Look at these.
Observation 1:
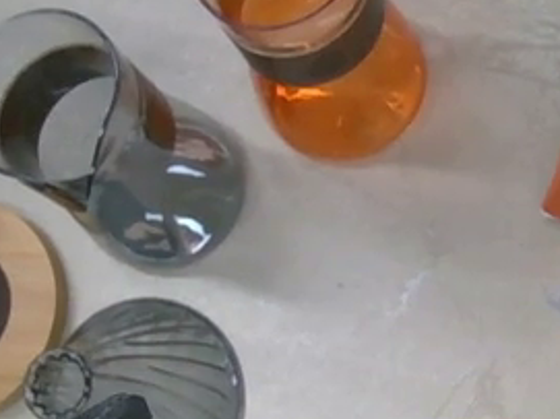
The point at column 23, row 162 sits 41 cm from the camera.
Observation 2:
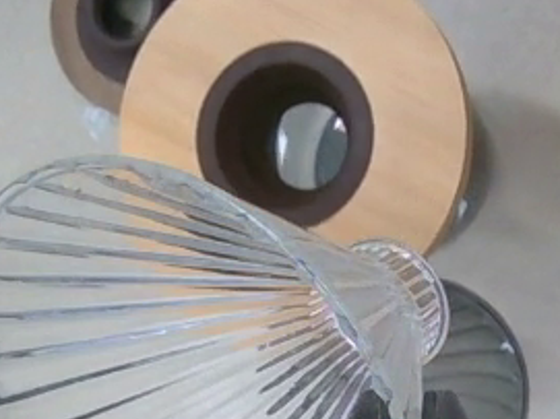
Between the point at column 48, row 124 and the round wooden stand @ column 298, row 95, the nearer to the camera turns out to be the round wooden stand @ column 298, row 95.
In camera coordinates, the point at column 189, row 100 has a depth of 31 cm.
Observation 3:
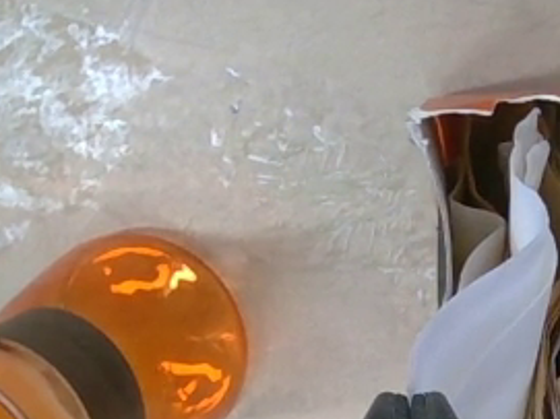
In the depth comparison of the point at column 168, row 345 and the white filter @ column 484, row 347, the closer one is the white filter @ column 484, row 347.
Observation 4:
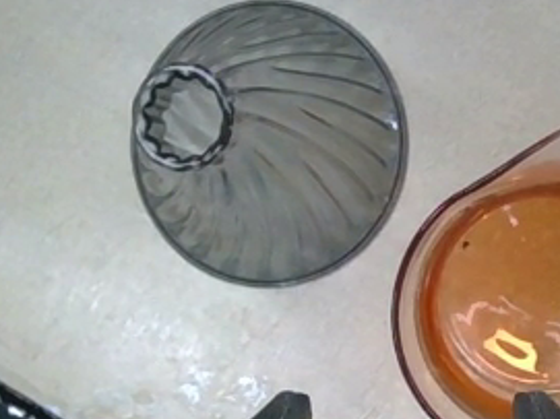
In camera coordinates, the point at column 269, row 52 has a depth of 35 cm.
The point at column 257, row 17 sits 36 cm from the camera.
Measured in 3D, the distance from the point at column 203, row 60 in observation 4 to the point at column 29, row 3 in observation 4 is 8 cm.
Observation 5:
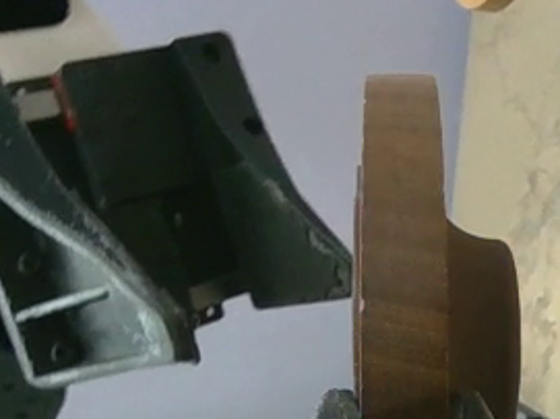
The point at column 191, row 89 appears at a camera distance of 33 cm.
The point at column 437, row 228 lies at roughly 13 cm from the camera.
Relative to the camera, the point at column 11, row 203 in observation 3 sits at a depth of 38 cm.
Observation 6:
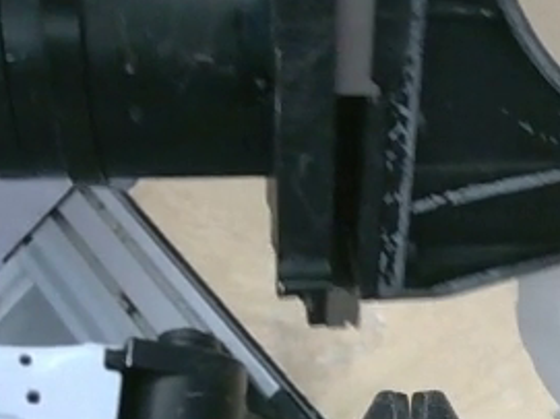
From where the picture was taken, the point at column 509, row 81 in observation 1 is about 46 cm away.
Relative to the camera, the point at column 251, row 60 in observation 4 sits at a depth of 36 cm.
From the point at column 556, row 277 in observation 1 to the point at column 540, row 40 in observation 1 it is 13 cm.
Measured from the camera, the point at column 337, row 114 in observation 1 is 44 cm away.
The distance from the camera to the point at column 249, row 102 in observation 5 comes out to 33 cm.
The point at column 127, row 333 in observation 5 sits 27 cm from the camera.
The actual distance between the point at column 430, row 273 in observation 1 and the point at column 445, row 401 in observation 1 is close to 6 cm.
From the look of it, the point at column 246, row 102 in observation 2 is 31 cm from the camera.
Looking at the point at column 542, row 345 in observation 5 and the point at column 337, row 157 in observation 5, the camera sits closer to the point at column 542, row 345 in observation 5.
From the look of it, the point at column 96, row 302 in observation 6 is 68 cm from the camera.
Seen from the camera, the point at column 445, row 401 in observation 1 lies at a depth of 43 cm.
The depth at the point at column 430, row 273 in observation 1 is 45 cm.
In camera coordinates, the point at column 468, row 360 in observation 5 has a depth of 15 cm.
